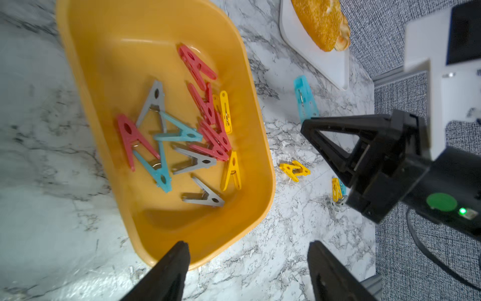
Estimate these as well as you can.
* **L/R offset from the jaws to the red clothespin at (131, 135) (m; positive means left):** 0.115
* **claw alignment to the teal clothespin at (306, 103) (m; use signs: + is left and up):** [-0.070, 0.049]
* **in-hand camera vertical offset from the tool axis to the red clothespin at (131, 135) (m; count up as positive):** 0.026
